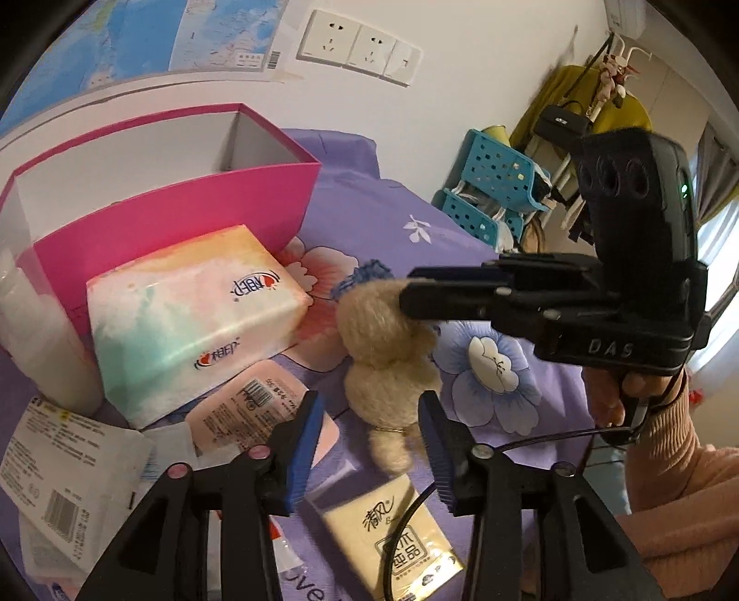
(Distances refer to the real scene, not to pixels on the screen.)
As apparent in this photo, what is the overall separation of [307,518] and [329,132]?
0.50 m

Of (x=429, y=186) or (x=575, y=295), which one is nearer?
(x=575, y=295)

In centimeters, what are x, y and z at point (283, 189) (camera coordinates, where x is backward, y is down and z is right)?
(-18.1, -9.6, -6.2)

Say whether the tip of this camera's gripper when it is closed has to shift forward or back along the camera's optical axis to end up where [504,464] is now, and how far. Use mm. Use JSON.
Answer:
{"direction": "back", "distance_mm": 63}

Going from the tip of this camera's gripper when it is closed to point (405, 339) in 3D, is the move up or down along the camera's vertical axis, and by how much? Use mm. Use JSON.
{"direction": "up", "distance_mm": 27}

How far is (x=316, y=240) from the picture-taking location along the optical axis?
0.27 meters

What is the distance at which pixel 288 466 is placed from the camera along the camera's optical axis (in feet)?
0.23

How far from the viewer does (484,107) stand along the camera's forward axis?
58.8cm

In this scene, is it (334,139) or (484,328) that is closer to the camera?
(484,328)

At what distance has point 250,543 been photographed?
4.3cm

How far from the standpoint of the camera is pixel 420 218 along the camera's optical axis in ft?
1.25

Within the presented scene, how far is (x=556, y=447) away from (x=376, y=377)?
0.625 ft

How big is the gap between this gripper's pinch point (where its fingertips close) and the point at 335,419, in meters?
0.04

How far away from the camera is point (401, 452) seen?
0.14 metres

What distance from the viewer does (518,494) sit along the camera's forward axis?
0.179 ft

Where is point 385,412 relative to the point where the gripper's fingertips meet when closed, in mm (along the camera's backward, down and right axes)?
(-12, 11, 8)

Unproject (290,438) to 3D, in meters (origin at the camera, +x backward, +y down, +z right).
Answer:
(-0.083, 0.037, -0.026)

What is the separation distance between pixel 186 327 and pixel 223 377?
0.129ft

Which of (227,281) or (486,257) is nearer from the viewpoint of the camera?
(227,281)

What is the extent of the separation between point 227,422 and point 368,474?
0.272 feet

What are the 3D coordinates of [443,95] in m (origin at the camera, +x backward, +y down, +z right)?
(-0.473, -0.514, 0.164)

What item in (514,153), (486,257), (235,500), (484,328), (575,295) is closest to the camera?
(235,500)

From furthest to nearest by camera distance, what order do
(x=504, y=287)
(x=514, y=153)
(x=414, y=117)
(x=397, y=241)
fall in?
(x=514, y=153) → (x=414, y=117) → (x=397, y=241) → (x=504, y=287)

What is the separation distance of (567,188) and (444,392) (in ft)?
3.39

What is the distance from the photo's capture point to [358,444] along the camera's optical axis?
0.16m

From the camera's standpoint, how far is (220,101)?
24.0 cm

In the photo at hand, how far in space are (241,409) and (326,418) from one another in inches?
1.87
